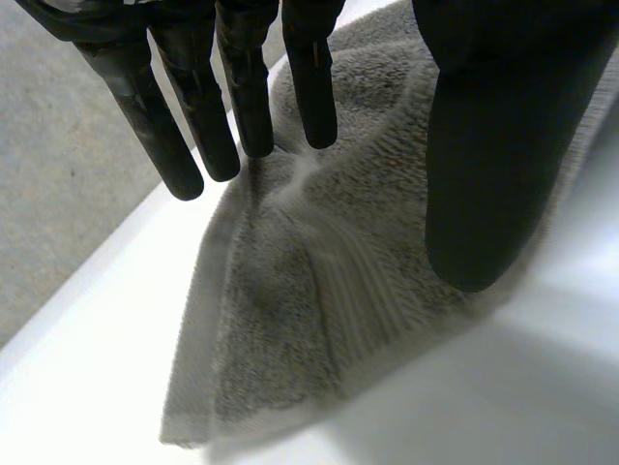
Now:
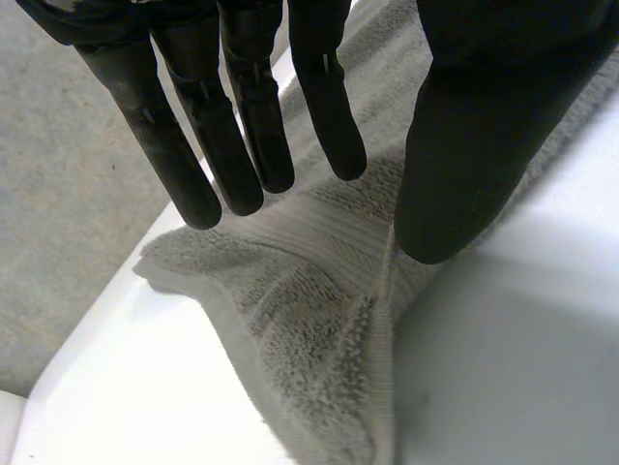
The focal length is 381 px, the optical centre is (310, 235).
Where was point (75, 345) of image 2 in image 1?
[6, 360]
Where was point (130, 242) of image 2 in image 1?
[82, 253]
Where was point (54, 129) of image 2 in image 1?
[11, 129]
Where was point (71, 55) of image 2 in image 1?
[39, 54]
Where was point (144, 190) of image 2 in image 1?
[104, 200]
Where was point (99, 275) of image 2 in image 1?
[44, 285]
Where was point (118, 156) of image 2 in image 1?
[79, 163]
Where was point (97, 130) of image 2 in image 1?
[58, 134]
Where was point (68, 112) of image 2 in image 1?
[28, 113]
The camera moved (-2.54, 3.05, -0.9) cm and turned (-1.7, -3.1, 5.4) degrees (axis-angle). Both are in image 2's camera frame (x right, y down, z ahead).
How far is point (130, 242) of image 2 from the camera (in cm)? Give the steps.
Match in image 1: (82, 253)
Lens distortion: small
Corrected for the turn = (82, 253) rotated by (1.7, 3.1, -5.4) degrees = (112, 261)
Parallax in y = 261 - 242 = 19 px
Pixels from centre = 261 - 235 = 26 px
Depth = (focal length * move down - pixels from centre * move ahead) / parallax = (381 * 3.05 - 26 * (-0.9)) / 19 = (1162.05 - (-23.4)) / 19 = 1185.45 / 19 = 62.4 cm
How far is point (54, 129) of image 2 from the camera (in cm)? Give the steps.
Match in image 1: (11, 129)
Lens distortion: small
Corrected for the turn = (11, 129) rotated by (1.7, 3.1, -5.4) degrees = (32, 148)
Parallax in x = 32 - 54 = -22 px
Pixels from centre = 32 - 310 = -278 px
Depth = (focal length * move right - pixels from centre * move ahead) / parallax = (381 * (-2.54) - (-278) * (-0.9)) / (-22) = (-967.74 - 250.2) / (-22) = -1217.94 / (-22) = 55.4 cm
